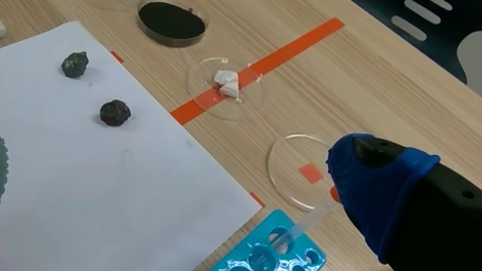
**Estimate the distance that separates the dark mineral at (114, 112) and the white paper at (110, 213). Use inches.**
3.8 in

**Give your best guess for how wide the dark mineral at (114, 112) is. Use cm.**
2.4 cm

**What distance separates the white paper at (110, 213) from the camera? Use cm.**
34.0 cm

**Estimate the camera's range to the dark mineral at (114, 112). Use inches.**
15.0 in

